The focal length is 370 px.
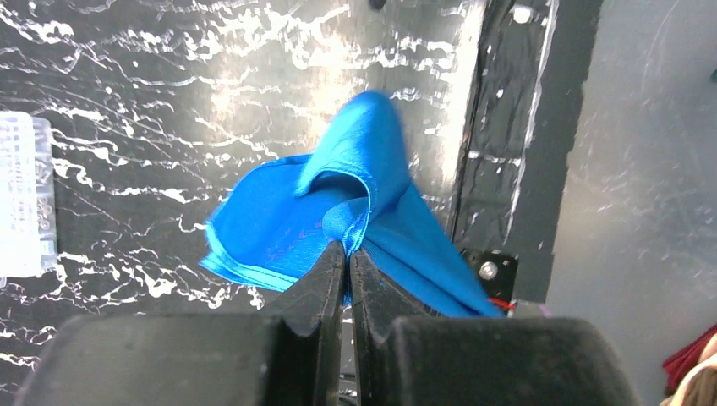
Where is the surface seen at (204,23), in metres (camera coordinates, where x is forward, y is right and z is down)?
(0.441, -0.180, -0.223)

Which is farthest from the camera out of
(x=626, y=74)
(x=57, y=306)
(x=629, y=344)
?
(x=57, y=306)

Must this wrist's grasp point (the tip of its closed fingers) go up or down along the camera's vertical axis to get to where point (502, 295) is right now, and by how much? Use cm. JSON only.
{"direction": "down", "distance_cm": 9.2}

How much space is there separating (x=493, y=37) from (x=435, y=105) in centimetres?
10.1

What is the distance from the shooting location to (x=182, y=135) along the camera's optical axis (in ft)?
1.500

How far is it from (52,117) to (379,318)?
0.570m

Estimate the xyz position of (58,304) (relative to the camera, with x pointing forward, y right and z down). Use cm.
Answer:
(49.2, -39.9, 13.4)

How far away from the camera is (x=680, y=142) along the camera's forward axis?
41.9 cm

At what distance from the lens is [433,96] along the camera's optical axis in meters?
0.432

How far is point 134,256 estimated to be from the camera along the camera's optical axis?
0.477m

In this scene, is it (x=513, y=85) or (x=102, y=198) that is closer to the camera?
(x=513, y=85)

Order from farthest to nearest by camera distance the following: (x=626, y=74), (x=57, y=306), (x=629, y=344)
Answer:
(x=57, y=306) > (x=629, y=344) > (x=626, y=74)

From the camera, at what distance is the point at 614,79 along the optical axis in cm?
41.7

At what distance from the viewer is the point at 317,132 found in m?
0.445

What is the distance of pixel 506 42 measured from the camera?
421 millimetres

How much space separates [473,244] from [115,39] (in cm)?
51.2

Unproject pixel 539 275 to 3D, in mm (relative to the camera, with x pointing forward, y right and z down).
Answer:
(445, 229, 84)

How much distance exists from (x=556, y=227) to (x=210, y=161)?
0.433 m

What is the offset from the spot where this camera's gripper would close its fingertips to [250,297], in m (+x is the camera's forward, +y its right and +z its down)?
(0.323, -0.129, 0.100)

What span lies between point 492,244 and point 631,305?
0.186 m

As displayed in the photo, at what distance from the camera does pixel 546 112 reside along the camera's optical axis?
42.4 cm

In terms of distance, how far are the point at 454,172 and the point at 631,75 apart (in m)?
0.227

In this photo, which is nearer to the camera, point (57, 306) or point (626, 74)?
point (626, 74)

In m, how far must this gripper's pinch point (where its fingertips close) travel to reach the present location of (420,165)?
0.311

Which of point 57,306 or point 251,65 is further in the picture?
point 57,306

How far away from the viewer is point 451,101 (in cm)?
43.2

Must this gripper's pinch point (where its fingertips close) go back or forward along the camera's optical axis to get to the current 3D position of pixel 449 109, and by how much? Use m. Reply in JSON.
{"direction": "forward", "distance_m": 0.283}
